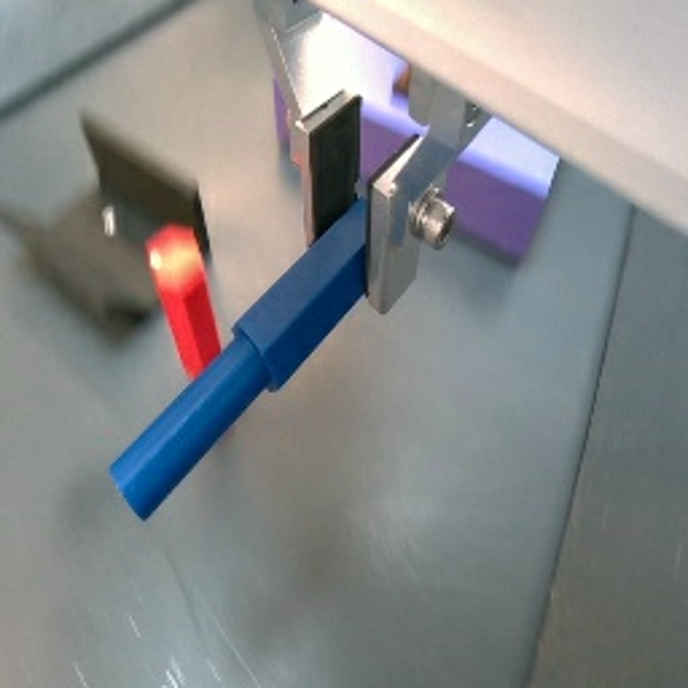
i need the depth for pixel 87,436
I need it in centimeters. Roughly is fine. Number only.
25
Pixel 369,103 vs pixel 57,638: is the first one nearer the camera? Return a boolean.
false
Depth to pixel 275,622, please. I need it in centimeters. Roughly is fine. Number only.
20
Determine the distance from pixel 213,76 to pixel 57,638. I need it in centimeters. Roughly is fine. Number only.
40
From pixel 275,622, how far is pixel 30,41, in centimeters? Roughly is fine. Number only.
48
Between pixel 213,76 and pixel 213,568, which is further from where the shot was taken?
pixel 213,76
